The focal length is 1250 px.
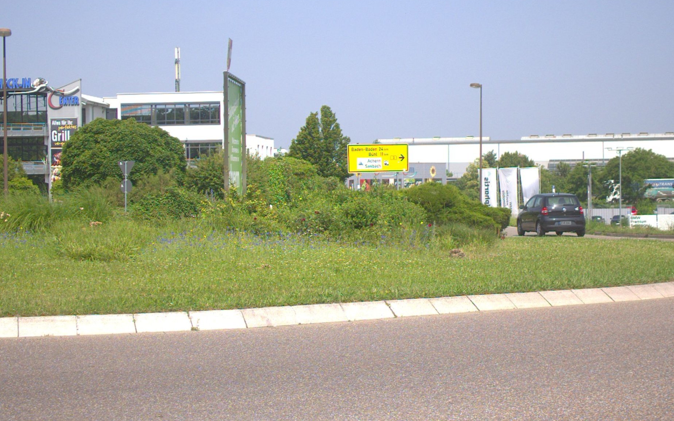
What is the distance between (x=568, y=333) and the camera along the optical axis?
447 inches

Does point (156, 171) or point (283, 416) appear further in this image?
point (156, 171)

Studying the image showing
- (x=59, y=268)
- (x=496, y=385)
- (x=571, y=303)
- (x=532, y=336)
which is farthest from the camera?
(x=59, y=268)

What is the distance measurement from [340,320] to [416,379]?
3.07m

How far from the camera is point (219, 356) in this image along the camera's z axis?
9.91m

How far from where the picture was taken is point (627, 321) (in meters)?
12.3

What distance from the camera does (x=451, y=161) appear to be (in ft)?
160

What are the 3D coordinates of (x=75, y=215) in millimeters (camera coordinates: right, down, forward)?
(-3926, 81, 18845)

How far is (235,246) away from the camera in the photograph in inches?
662

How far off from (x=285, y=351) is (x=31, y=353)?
80.5 inches

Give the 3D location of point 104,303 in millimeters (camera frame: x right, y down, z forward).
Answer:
(-2209, 880, 11879)

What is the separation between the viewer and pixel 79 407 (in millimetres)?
7991

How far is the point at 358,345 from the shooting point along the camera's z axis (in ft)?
34.9

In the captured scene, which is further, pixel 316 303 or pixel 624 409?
pixel 316 303

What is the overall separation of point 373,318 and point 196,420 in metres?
4.83

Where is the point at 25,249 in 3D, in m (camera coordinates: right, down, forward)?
(-4.21, 0.52, 16.92)

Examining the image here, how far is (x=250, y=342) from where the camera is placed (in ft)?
35.0

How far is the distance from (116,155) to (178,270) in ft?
148

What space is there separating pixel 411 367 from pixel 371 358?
0.44 meters

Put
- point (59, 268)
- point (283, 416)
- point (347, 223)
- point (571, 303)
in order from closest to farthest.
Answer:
point (283, 416) < point (571, 303) < point (59, 268) < point (347, 223)

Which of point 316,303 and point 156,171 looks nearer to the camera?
point 316,303

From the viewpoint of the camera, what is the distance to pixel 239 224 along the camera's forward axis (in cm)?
1913

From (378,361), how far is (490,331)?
2030mm
